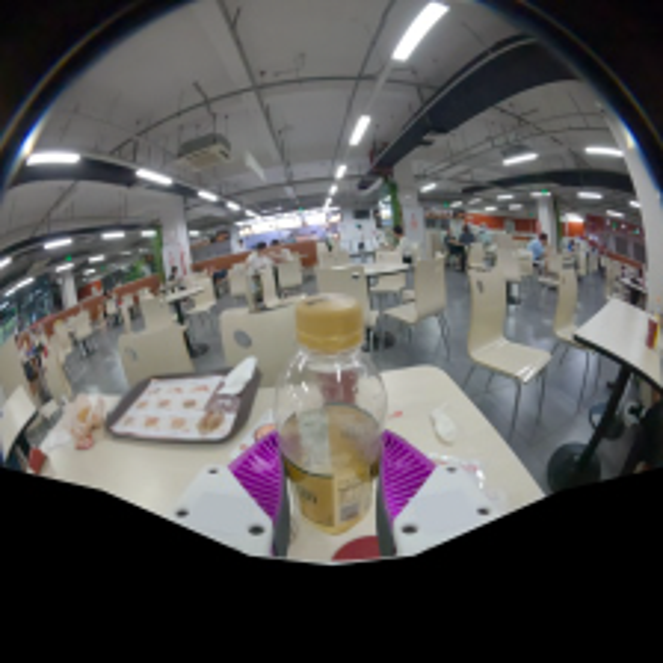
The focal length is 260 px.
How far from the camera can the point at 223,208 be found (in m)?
6.769

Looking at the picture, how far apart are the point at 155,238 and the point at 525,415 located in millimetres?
8246

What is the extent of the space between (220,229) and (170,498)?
816.8cm

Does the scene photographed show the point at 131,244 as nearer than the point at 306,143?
No

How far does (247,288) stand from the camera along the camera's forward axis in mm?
3366

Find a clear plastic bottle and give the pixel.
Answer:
(330, 439)

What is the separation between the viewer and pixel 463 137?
375.5 cm

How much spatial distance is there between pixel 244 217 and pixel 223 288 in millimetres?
2494

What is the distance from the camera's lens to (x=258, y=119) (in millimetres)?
3092

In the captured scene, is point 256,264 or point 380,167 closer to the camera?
point 256,264

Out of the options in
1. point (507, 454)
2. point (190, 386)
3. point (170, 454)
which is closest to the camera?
point (507, 454)

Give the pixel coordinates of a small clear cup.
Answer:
(445, 427)

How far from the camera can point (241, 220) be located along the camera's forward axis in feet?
23.102

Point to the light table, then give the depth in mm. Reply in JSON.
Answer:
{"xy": [179, 475], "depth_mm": 325}

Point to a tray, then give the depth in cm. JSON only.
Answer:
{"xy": [184, 404], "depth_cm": 52.8}

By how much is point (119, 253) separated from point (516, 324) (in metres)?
10.034

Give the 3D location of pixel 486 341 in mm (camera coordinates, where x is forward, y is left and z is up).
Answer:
(1244, -846, -65)

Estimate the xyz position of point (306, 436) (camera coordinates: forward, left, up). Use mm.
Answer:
(92, 10, -40)

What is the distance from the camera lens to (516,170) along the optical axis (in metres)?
4.590

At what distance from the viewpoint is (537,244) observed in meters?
3.427

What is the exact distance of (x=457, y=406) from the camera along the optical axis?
0.432 m
